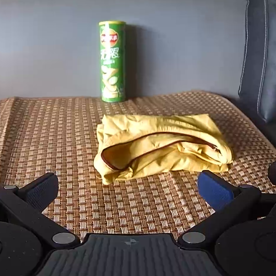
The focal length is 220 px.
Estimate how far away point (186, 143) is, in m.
0.377
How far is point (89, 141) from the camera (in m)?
0.442
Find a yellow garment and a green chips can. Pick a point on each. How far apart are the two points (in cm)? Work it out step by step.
Yellow garment: at (161, 148), depth ≈ 37.4 cm
Green chips can: at (112, 62), depth ≈ 52.4 cm
Difference in the image plane ≈ 21.0 cm
Depth difference = 52.4 − 37.4 = 15.0 cm
Total distance = √(difference in the image plane² + depth difference²) = √(21.0² + 15.0²) = 25.8 cm
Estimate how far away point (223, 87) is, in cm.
67.2
